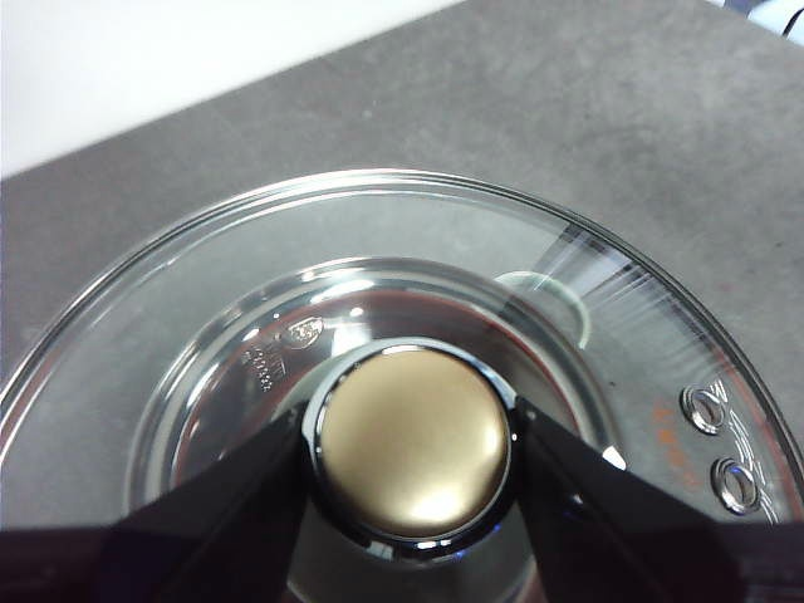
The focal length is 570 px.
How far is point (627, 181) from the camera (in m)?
0.602
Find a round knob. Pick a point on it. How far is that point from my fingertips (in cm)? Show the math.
Where the fingertips would meet: pixel (410, 417), depth: about 13.3 cm
Round knob: pixel (415, 427), depth: about 11.3 cm
Forward = object depth - fingertip depth = 11.3 - 13.3 = -2.0 cm
Right of the fingertips: about 0.1 cm
Down from the fingertips: about -0.2 cm
Distance = sqrt(forward^2 + right^2 + down^2) = sqrt((-2.0)^2 + 0.1^2 + (-0.2)^2) = 2.0 cm
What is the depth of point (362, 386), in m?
0.118
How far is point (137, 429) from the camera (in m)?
0.184
